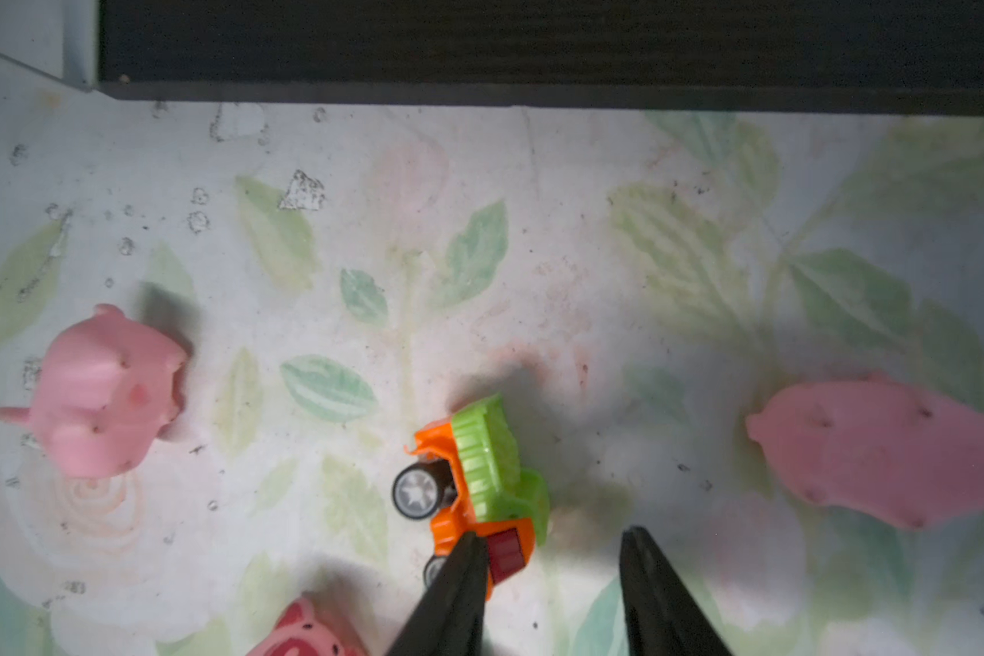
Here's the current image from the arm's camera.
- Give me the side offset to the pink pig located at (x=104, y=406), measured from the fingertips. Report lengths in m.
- 0.134 meters to the left
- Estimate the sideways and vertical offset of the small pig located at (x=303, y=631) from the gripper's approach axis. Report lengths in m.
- 0.076 meters to the left, 0.047 meters down
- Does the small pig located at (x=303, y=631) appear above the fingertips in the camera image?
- no
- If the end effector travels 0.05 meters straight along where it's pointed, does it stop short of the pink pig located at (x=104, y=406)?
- no
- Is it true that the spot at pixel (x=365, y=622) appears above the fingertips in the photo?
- no
